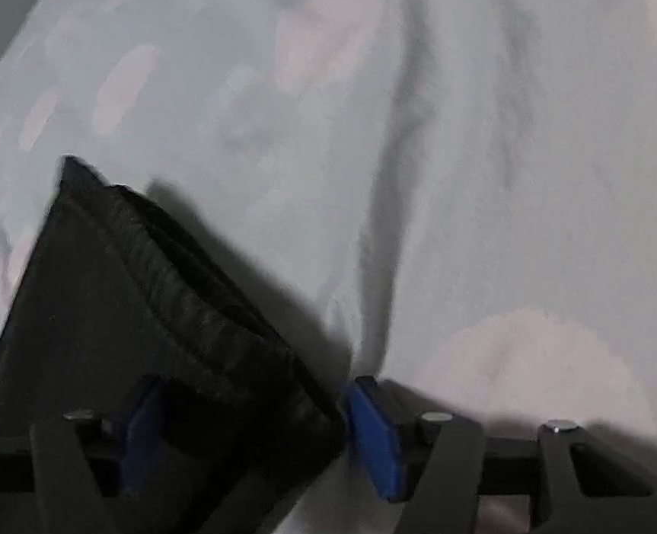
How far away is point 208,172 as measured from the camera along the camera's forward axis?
0.254 metres

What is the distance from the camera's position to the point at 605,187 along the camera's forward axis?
0.144 metres

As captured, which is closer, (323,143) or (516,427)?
(516,427)

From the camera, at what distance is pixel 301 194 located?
0.700 ft

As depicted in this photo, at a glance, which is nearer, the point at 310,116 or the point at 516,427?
the point at 516,427

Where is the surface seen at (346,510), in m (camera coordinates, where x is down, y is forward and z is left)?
(0.062, 0.135, -0.006)

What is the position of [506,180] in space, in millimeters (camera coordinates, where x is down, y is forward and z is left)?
(-26, 165, -54)

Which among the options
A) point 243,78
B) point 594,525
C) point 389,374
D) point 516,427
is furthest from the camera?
point 243,78

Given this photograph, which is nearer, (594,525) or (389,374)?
(594,525)

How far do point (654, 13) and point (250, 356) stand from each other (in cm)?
16.3

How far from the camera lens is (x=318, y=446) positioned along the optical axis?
0.443 feet

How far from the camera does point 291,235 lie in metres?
0.208

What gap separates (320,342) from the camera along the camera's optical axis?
7.24 inches

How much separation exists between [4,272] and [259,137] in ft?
0.816

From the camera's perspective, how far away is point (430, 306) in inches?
6.54

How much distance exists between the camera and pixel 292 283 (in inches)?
7.86

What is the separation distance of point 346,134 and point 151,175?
12.4 centimetres

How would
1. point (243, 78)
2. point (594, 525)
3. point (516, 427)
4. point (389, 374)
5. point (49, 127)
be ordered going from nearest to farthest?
point (594, 525)
point (516, 427)
point (389, 374)
point (243, 78)
point (49, 127)

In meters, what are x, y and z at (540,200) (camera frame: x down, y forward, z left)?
(-0.019, 0.156, -0.061)

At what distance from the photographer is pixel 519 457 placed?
3.59 inches

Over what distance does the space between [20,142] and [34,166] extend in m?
0.086

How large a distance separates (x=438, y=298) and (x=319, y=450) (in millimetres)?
58

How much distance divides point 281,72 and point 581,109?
14.1 cm
